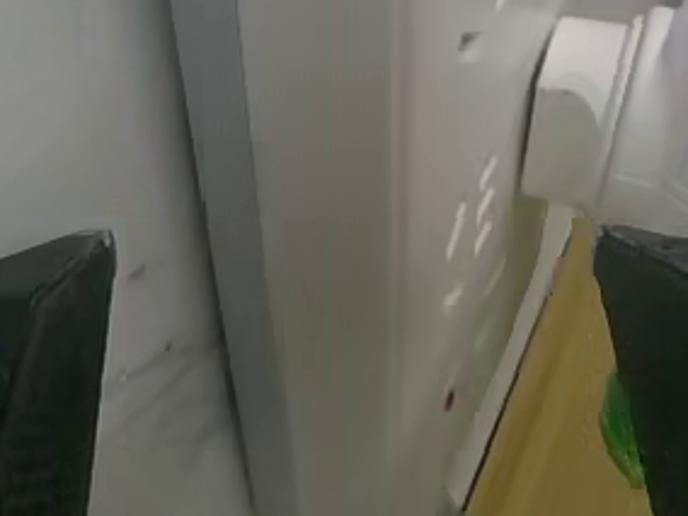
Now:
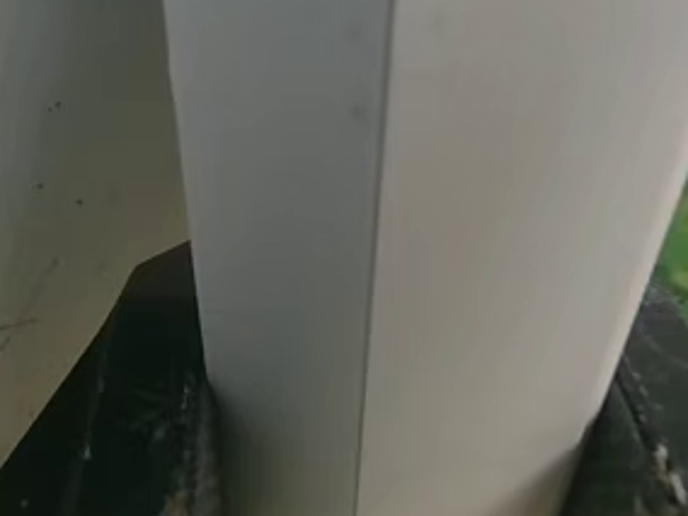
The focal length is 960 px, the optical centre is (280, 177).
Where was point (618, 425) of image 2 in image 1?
on the gripper
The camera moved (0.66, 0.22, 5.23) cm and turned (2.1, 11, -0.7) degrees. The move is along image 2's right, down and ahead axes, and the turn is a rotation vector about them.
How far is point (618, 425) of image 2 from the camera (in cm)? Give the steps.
Same point in image 1: it moves with the camera, so can't triangulate
Depth ~ 6.5 cm
